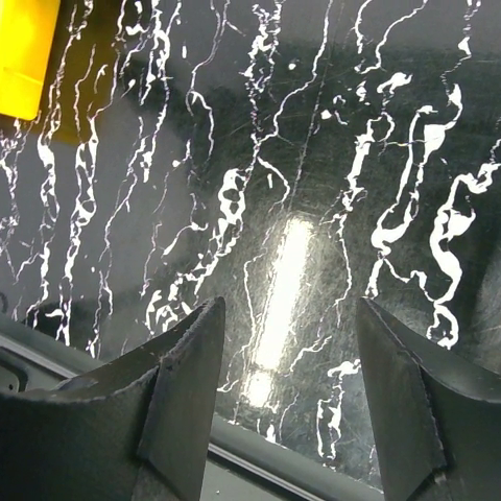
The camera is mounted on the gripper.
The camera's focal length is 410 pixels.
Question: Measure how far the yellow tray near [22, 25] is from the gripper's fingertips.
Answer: 39.4 centimeters

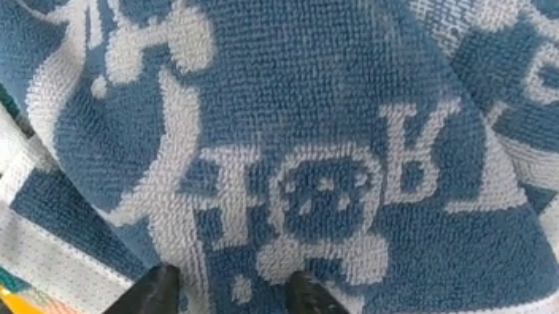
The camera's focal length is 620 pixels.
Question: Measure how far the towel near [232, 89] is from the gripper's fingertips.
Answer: 4.8 centimeters

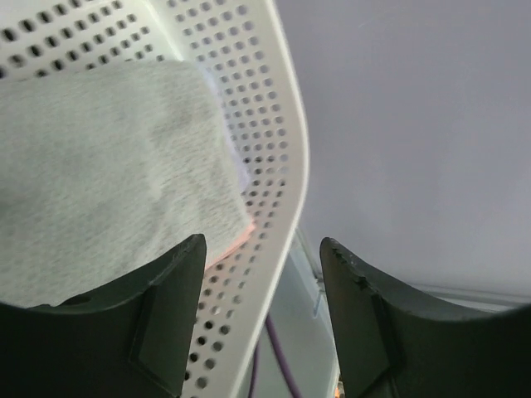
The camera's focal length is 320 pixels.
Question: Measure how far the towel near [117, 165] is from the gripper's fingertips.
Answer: 9.1 centimeters

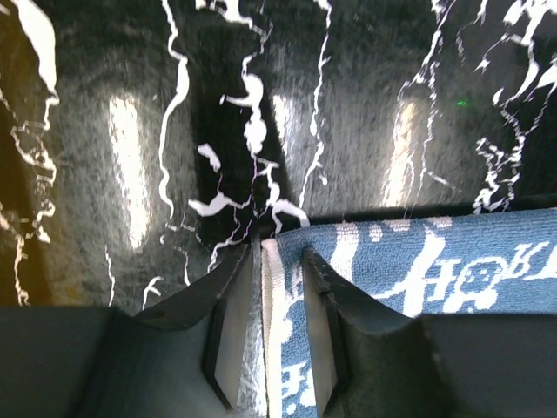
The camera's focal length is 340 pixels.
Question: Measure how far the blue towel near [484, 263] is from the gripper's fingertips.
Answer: 10.3 centimeters

